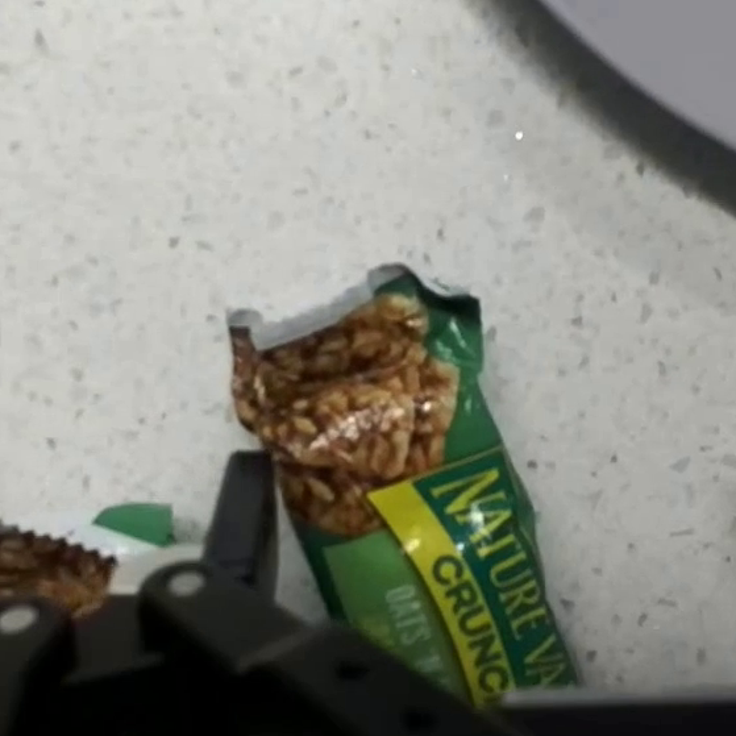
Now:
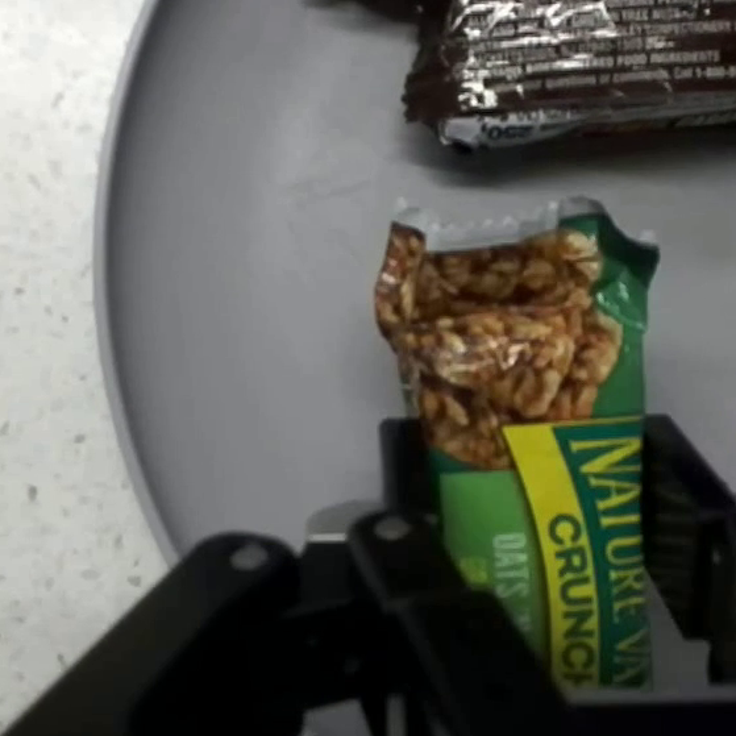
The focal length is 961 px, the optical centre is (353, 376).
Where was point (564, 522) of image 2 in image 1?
moved
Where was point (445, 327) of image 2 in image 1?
moved
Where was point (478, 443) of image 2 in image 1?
moved
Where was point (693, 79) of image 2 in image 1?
out of view
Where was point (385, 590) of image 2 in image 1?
on the gripper
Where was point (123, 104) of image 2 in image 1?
out of view
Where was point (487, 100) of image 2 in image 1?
out of view
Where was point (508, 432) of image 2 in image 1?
moved
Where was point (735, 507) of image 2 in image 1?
on the gripper
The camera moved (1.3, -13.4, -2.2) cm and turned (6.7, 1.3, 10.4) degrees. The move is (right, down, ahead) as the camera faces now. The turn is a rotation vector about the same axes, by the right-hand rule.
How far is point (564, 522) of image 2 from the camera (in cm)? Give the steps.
In image 1: it moved, so can't triangulate
Depth by eye ≈ 15.0 cm
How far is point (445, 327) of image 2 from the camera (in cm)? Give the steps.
In image 1: it moved, so can't triangulate
Depth by eye ≈ 15.7 cm
